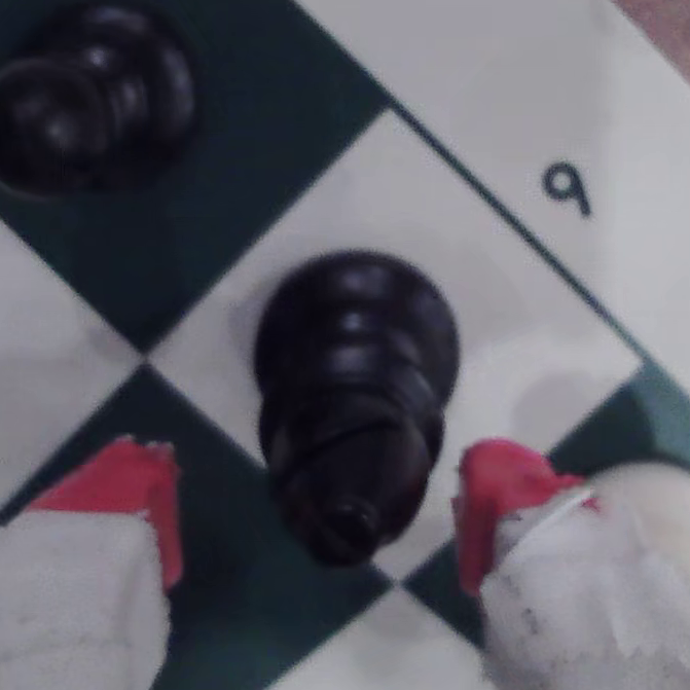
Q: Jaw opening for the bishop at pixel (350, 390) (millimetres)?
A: 17
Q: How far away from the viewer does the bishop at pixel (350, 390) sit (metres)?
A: 0.106
